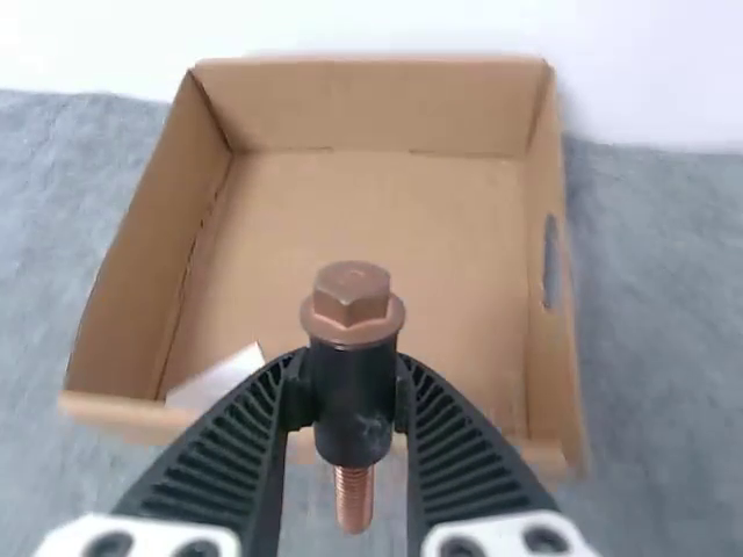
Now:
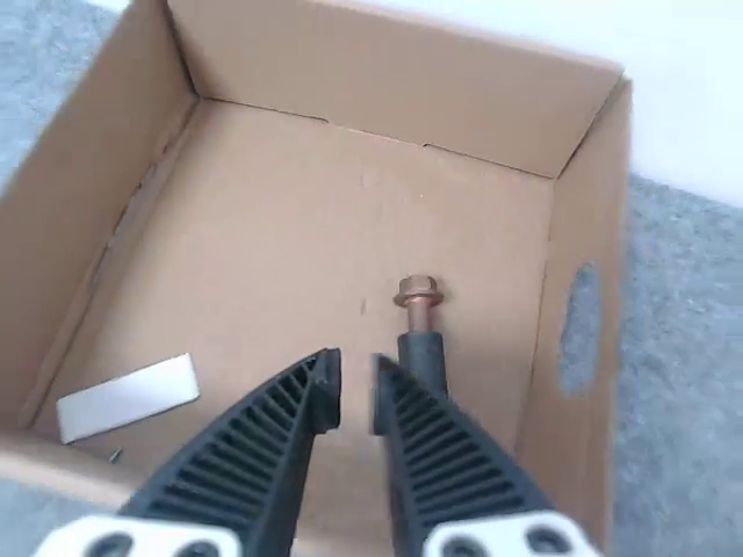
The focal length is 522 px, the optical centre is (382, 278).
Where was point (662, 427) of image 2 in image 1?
[639, 334]
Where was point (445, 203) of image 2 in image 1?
[435, 194]
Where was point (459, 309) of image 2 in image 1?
[457, 271]
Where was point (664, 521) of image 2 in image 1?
[651, 406]
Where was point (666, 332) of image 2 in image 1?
[633, 260]
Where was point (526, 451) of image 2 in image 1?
[525, 367]
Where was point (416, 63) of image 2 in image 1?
[388, 91]
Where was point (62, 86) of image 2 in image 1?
[134, 165]
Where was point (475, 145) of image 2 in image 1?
[451, 144]
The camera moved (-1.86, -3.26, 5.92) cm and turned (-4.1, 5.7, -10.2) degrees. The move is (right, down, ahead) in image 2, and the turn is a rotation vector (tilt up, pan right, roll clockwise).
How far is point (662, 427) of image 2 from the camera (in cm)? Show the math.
Same point in image 1: (639, 334)
Lens distortion: small
Without the rotation = (639, 334) rotated by (4.1, -5.7, 10.2) degrees = (566, 333)
Shift in x = 566 - 662 = -96 px
Pixels from centre = 566 - 382 = 184 px
Depth = (focal length * move right - pixels from centre * move ahead) / shift = (522 * (-1.86) - 184 * 5.92) / (-96) = (-970.92 - 1089.28) / (-96) = -2060.2 / (-96) = 21.5 cm
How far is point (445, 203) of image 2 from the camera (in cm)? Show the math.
Same point in image 1: (435, 194)
Lens distortion: small
Without the rotation = (435, 194) rotated by (4.1, -5.7, 10.2) degrees = (401, 162)
Shift in x = 401 - 445 = -44 px
Pixels from centre = 401 - 382 = 19 px
Depth = (focal length * move right - pixels from centre * move ahead) / shift = (522 * (-1.86) - 19 * 5.92) / (-44) = (-970.92 - 112.48) / (-44) = -1083.4 / (-44) = 24.6 cm
